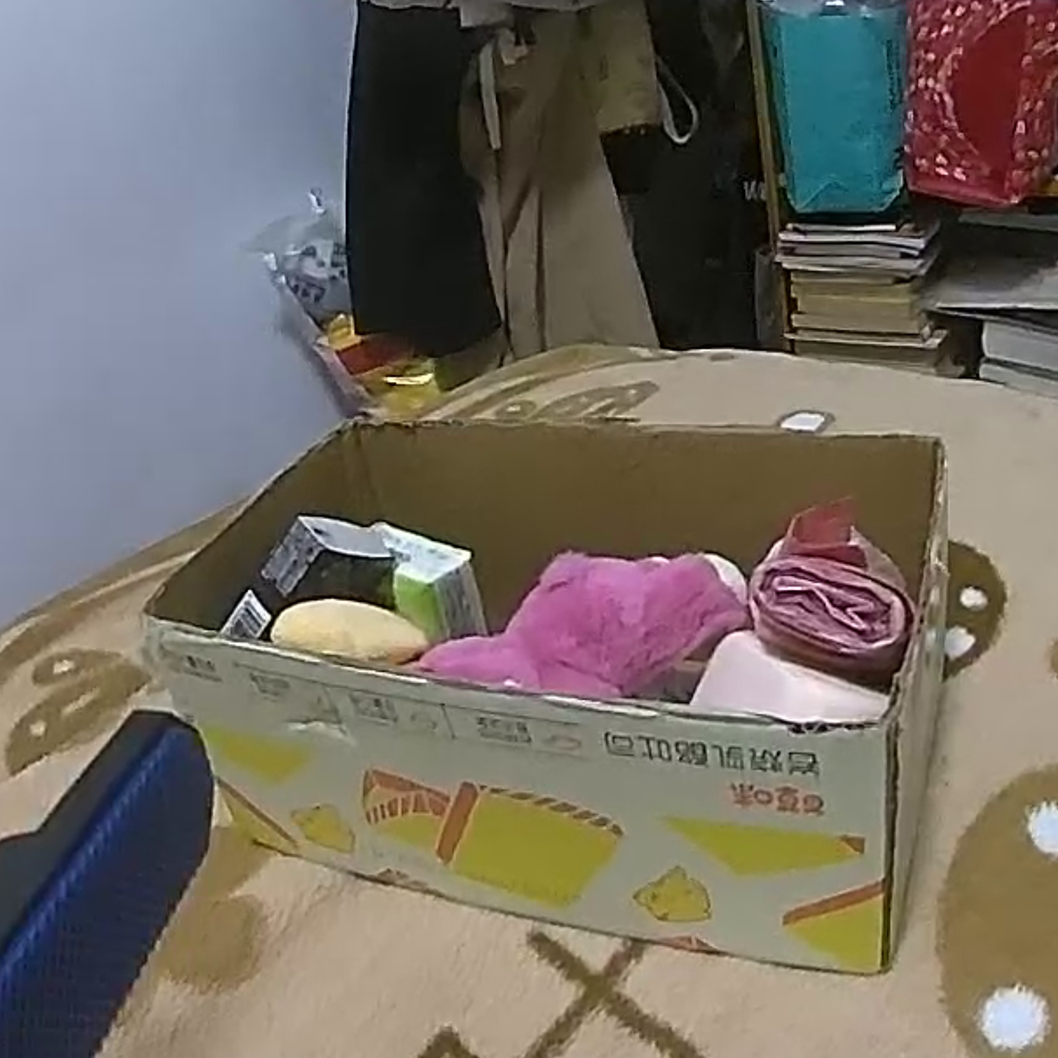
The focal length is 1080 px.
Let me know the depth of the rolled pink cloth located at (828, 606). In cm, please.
The depth of the rolled pink cloth located at (828, 606) is 28.8 centimetres.
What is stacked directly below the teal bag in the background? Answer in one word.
Books
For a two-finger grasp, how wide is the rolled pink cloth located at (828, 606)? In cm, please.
The estimated width of the rolled pink cloth located at (828, 606) is 4.8 centimetres.
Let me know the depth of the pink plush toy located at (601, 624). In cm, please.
The pink plush toy located at (601, 624) lies at roughly 31.9 centimetres from the camera.
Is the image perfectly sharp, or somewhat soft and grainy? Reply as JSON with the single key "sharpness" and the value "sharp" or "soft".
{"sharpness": "soft"}
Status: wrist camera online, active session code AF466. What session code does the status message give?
AF466
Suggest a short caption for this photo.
Open cardboard box of assorted items
